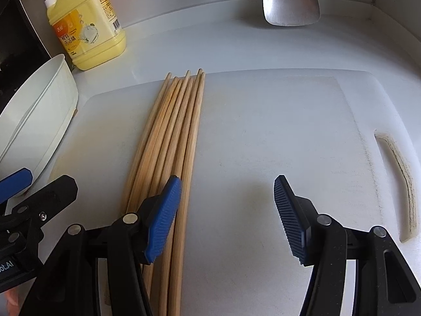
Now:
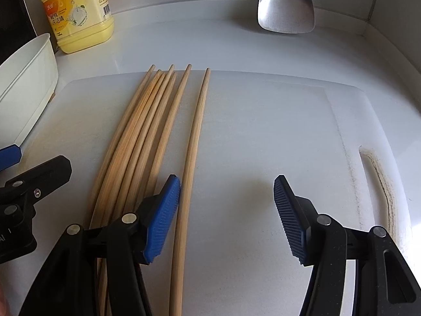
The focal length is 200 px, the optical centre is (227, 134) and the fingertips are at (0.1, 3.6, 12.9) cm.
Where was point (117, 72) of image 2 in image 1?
[136, 83]
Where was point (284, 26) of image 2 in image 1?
[291, 20]
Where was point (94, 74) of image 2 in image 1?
[113, 87]
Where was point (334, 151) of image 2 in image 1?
[350, 138]
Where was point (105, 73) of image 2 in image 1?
[124, 85]
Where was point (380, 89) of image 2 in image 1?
[392, 71]
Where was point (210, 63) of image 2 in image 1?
[222, 64]
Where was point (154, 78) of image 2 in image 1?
[172, 85]
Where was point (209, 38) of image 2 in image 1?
[220, 40]
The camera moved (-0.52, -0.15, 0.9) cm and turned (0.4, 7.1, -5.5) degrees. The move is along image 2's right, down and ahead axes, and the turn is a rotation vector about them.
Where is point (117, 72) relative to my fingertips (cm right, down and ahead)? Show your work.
Same point in image 1: (136, 83)
Lens distortion: too large to triangulate
Depth: about 22.8 cm
Right of the camera: about -14.7 cm
Down from the camera: about -8.2 cm
Offset = (right, down, depth) - fingertips = (-14.7, -8.2, 22.8) - (0.1, 3.6, 12.9) = (-14.8, -11.8, 9.9) cm
If I closed now, would that point be between the fingertips? no
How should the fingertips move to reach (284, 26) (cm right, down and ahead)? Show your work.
Same point in image 1: (291, 20)
Lens distortion: too large to triangulate
Depth: about 27.5 cm
Right of the camera: about 9.0 cm
Down from the camera: about -17.1 cm
Offset = (right, down, depth) - fingertips = (9.0, -17.1, 27.5) - (0.1, 3.6, 12.9) = (8.9, -20.7, 14.6) cm
If I closed now, would that point be between the fingertips? no
